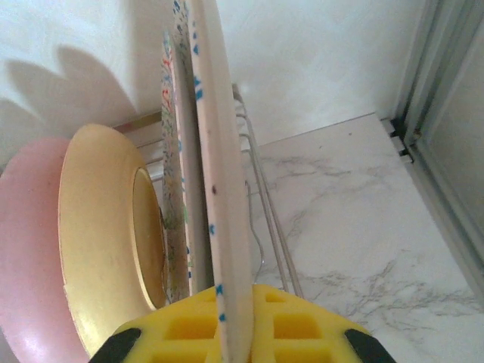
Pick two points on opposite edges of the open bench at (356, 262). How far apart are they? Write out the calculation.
True size ≈ 15.2 cm
Opposite edges: (304, 292), (433, 220)
Apparent size = sqrt((433 - 304)^2 + (292 - 220)^2) = 148 px
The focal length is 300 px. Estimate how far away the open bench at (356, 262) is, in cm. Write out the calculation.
Depth = focal length * true size / apparent size = 300 * 15.2 / 148 = 30.8 cm
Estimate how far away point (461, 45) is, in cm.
26.8
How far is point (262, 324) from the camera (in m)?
0.066
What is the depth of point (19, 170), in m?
0.184
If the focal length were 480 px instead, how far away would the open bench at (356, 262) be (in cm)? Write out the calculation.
Depth = focal length * true size / apparent size = 480 * 15.2 / 148 = 49.3 cm
